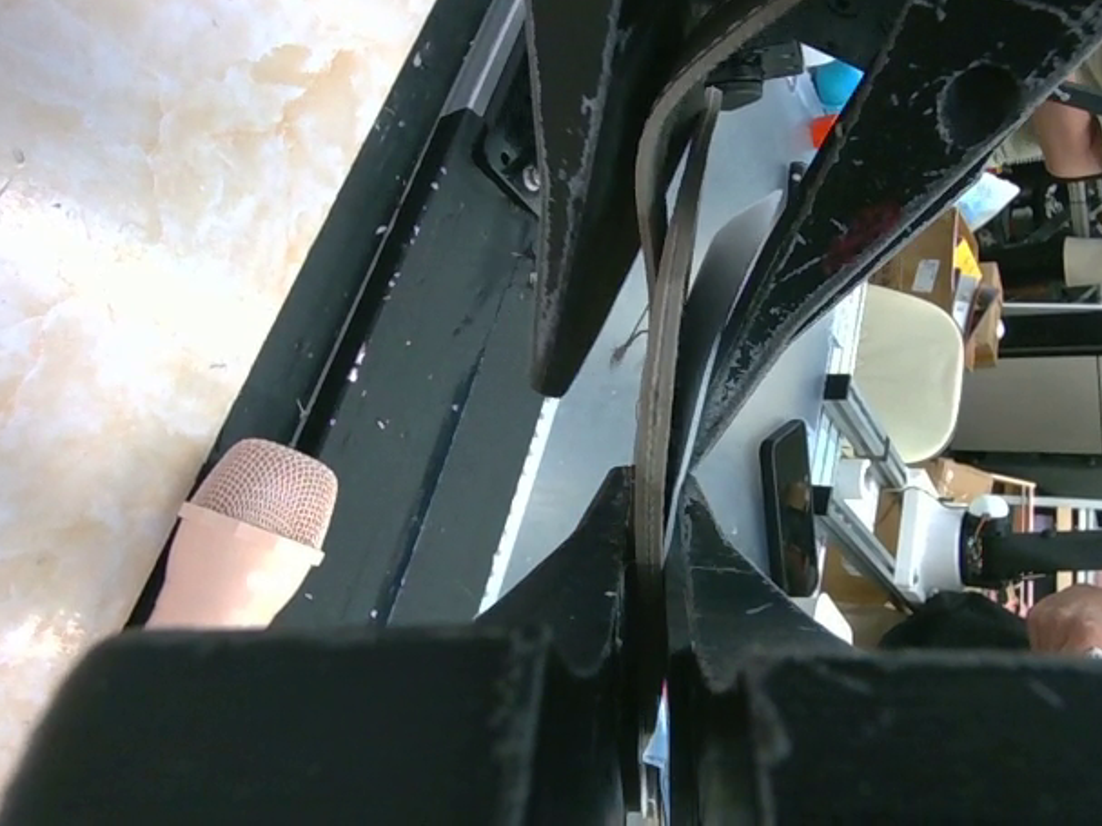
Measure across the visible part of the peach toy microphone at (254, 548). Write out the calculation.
Actual size: about 4.5 cm
Edges: (179, 525), (313, 566)
Size in the image = sqrt((313 - 179)^2 + (566 - 525)^2) = 140 px
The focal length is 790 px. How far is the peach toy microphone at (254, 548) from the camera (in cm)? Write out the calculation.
Distance = focal length * actual size / size in the image = 790 * 4.5 / 140 = 25.4 cm
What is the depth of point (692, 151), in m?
0.12
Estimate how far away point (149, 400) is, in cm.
26.4
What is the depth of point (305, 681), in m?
0.03
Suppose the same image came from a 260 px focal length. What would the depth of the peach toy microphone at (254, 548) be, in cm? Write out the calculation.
Distance = focal length * actual size / size in the image = 260 * 4.5 / 140 = 8.4 cm
